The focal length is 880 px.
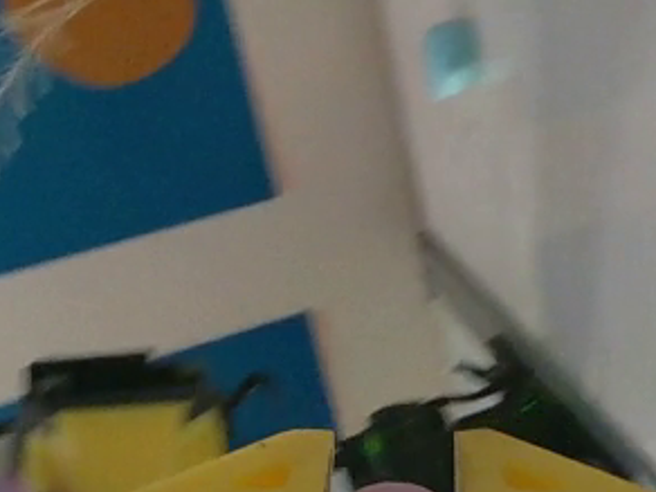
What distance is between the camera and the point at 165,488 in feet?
0.266

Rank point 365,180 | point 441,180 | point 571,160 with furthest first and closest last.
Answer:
point 365,180
point 441,180
point 571,160

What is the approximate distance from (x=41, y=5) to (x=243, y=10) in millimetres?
175

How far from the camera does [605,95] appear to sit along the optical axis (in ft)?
1.323

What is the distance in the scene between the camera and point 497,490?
78mm

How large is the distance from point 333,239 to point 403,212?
7.6 cm

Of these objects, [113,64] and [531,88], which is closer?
[531,88]

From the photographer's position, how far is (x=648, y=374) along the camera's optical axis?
453 mm

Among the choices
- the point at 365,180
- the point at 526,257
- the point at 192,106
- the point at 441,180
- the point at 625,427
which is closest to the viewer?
the point at 625,427

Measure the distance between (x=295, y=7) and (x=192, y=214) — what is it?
21.9 cm

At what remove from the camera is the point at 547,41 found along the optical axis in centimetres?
44.7

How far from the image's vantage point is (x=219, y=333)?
0.899 m

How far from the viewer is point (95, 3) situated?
2.529 ft

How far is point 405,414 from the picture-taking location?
2.034 feet

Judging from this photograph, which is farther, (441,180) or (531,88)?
(441,180)

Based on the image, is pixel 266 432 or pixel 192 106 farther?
pixel 266 432

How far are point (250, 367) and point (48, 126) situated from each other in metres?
0.311

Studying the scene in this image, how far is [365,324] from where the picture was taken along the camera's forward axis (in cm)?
92.8

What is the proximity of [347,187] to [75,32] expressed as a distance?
11.47 inches

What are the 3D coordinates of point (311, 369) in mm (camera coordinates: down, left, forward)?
(126, 16, 934)

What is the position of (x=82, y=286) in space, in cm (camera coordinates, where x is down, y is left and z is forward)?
(3.6, 23.1, 85.5)

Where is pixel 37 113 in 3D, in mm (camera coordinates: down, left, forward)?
(-119, 259, 794)

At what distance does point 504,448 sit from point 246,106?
29.98 inches
